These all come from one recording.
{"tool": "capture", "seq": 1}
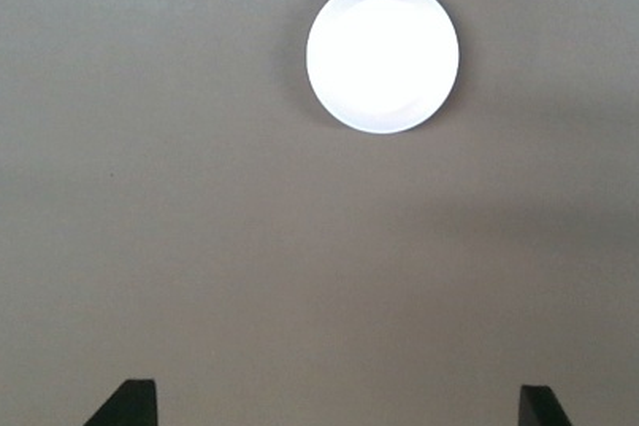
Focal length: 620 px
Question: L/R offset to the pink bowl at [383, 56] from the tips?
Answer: 1.4 cm right

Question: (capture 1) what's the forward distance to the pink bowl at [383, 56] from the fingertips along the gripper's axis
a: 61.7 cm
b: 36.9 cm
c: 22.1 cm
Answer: b

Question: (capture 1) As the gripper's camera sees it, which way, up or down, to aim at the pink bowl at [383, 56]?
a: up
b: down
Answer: a

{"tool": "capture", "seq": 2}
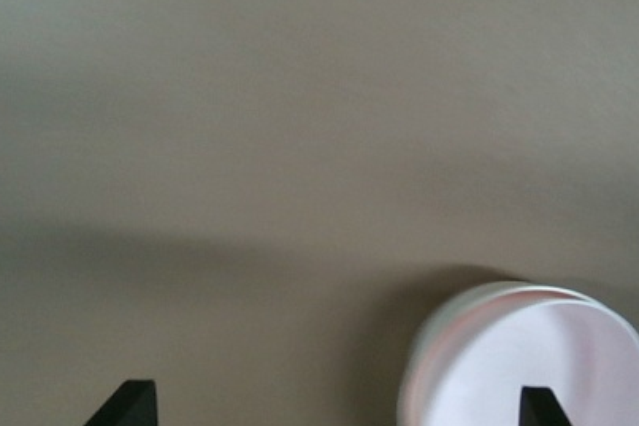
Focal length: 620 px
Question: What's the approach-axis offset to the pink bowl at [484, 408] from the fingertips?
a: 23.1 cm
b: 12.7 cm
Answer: b

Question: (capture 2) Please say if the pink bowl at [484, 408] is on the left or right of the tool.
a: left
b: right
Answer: b

